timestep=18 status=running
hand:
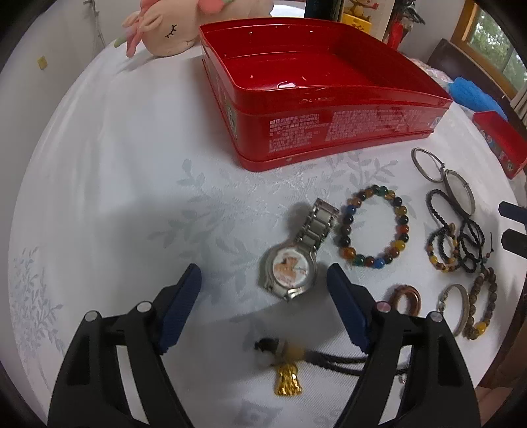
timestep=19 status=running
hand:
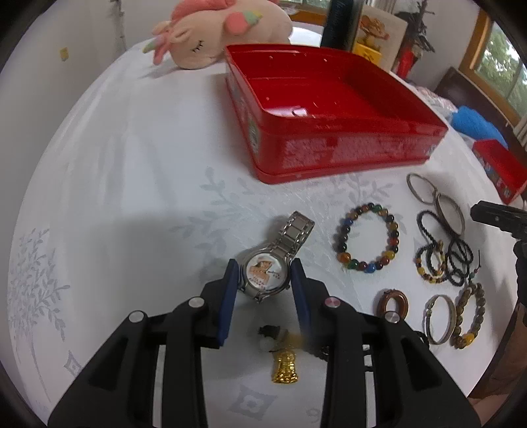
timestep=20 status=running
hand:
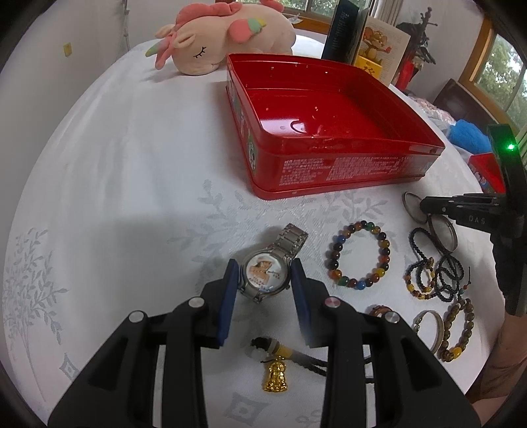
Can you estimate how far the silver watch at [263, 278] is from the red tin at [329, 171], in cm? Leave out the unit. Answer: 10.3
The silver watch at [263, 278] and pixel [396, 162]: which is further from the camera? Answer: pixel [396, 162]
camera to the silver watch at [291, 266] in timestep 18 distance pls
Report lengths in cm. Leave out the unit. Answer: 11.7
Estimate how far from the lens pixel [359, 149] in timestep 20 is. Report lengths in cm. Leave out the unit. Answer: 14.3
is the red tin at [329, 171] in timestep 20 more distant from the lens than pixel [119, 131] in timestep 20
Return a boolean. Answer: False
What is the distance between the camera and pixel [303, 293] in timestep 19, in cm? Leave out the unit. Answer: 8.3
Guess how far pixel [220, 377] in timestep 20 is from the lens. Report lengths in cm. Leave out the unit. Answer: 10.3
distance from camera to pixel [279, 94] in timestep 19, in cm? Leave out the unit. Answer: 25.7
